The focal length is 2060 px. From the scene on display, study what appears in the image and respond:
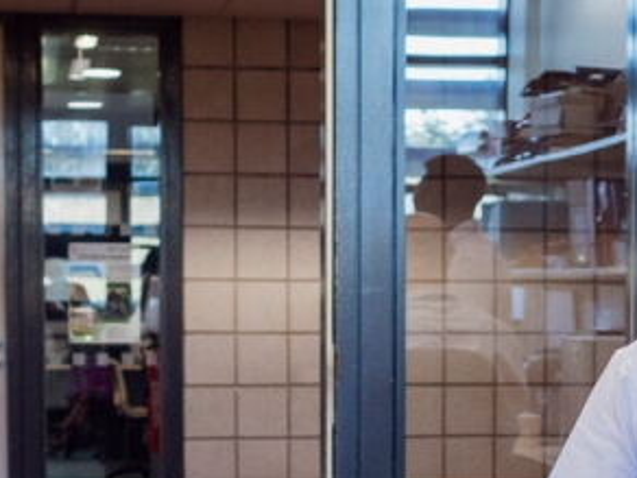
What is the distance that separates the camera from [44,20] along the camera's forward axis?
836 centimetres

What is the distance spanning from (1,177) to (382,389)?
16.5 feet

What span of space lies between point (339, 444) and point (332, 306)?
231mm

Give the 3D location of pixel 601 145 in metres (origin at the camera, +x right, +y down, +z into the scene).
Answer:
(0.49, -0.16, 3.54)

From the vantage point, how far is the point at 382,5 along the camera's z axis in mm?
3444

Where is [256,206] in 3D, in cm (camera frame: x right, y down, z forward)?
(-24, -13, 838)

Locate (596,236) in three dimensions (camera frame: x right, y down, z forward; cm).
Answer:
(48, 0, 354)

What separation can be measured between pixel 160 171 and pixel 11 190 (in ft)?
1.89

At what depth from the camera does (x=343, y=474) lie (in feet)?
11.5

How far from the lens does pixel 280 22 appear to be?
8.39m

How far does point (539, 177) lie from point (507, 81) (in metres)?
0.18

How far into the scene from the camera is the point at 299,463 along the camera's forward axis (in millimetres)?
8311

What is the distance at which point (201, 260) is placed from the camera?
328 inches

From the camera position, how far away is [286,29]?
839 cm

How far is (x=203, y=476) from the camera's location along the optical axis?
827 cm

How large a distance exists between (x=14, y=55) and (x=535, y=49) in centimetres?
507

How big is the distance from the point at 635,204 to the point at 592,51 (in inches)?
11.0

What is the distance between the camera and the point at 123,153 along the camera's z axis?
328 inches
